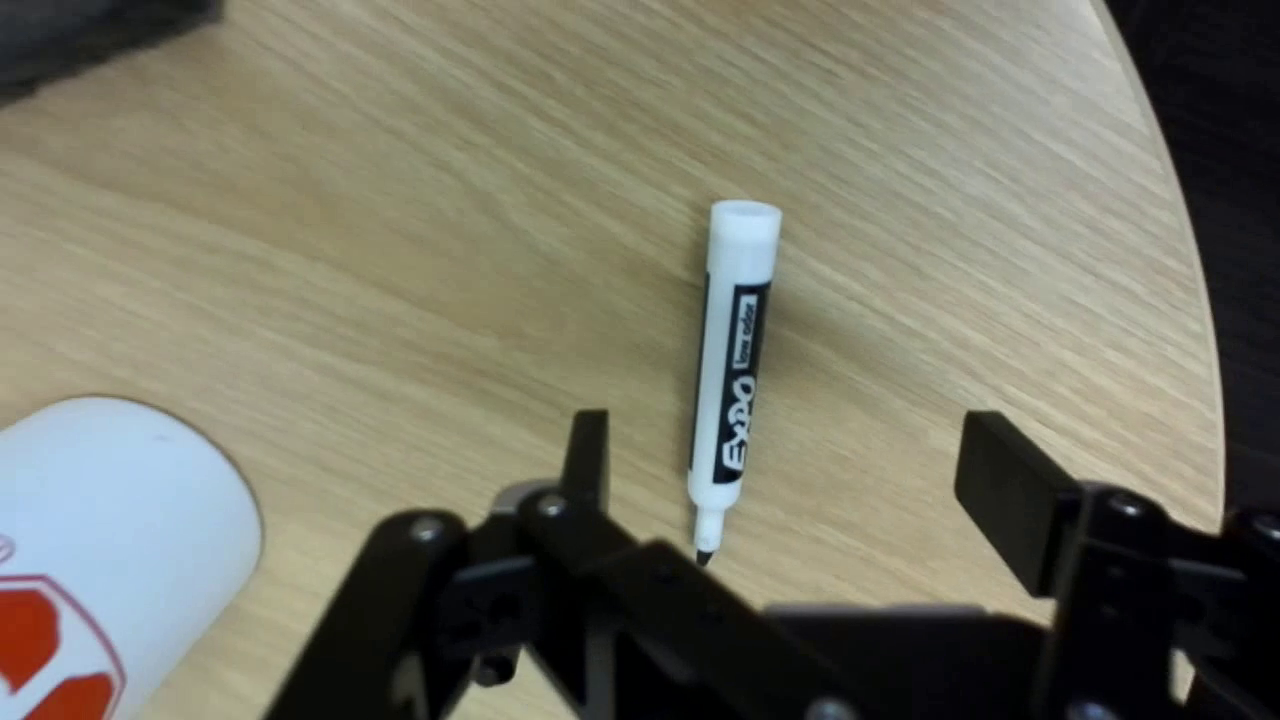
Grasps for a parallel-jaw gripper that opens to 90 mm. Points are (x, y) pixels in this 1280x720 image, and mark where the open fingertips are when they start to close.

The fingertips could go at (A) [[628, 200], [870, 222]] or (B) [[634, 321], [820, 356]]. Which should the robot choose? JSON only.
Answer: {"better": "B", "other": "off_balance"}

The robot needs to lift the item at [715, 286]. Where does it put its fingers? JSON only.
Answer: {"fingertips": [[659, 385], [789, 398]]}

